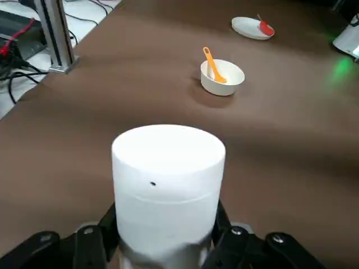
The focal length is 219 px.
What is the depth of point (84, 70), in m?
0.560
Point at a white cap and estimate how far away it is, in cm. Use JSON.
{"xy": [168, 162], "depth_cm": 8.9}
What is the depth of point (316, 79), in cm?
72.2
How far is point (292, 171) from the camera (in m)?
0.445
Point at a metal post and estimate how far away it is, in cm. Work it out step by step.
Pixel: (56, 33)
Endpoints: (45, 37), (69, 32)
Apparent size = √((69 − 45)² + (37 − 32)²) = 25 px
Real size ≈ 5.3 cm
Depth = focal length × real size ÷ apparent size = 219 × 5.3 ÷ 25 = 46.4 cm
